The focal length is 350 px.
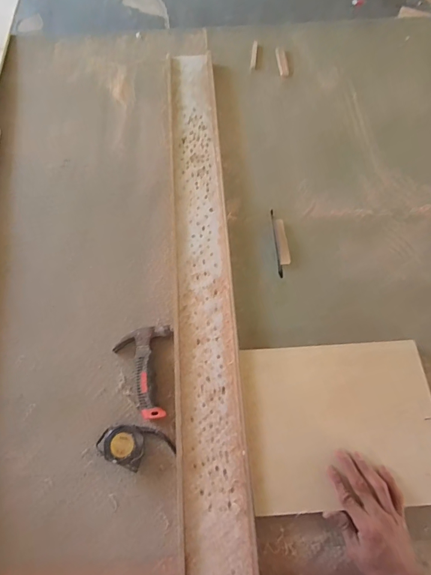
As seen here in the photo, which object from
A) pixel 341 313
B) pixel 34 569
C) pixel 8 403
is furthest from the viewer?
pixel 341 313

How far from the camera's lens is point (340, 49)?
94.8 cm

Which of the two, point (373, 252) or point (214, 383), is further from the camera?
point (373, 252)

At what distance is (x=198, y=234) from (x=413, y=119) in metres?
0.61

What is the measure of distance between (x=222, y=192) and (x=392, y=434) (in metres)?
0.54

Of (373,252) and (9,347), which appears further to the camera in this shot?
(373,252)

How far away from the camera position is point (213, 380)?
1.994 ft

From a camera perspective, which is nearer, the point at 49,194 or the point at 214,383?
the point at 214,383

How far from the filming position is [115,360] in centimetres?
63.0

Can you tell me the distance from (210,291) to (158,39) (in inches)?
28.18

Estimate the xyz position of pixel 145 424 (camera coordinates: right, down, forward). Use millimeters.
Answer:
(-118, 229, 588)

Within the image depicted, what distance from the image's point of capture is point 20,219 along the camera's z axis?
2.343 ft

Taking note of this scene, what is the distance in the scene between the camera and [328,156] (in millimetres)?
814

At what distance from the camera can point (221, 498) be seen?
54.1 centimetres

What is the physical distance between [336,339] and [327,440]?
17.5cm

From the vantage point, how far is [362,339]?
66.2cm

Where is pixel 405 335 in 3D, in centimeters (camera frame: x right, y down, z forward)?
(34.8, 8.7, 67.0)

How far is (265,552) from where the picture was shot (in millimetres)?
525

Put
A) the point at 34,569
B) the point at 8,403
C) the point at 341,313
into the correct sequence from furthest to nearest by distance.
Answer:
the point at 341,313
the point at 8,403
the point at 34,569

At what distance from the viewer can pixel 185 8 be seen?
1989 mm

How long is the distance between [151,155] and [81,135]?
0.18m

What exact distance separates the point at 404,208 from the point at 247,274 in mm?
374

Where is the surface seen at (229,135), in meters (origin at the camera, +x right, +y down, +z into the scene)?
(0.031, -0.349, 0.811)
